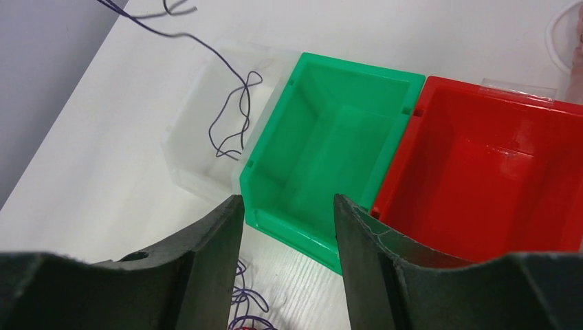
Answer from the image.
[request] In which direction, right or left, would the white bin seen at x=187, y=137 travel across the frame if it were brought toward the middle?
[reply] Right
[request] Which way, right or left, should the robot turn its wrist to bring the pink cloth seen at x=575, y=87 to the middle of the picture?
[reply] Right
